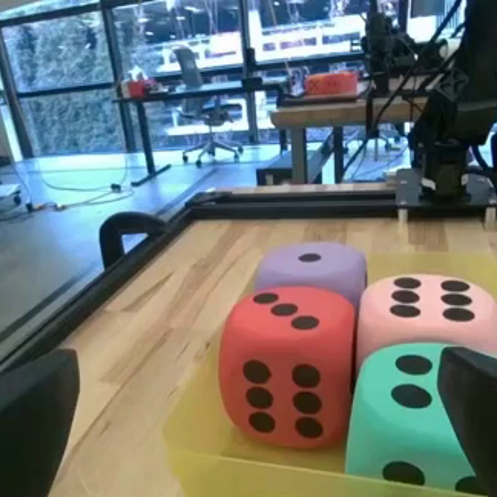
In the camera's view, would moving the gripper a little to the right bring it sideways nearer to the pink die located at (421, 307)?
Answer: yes
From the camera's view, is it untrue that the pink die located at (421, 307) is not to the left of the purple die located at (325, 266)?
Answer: no
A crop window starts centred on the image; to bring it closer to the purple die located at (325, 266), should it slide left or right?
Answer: right
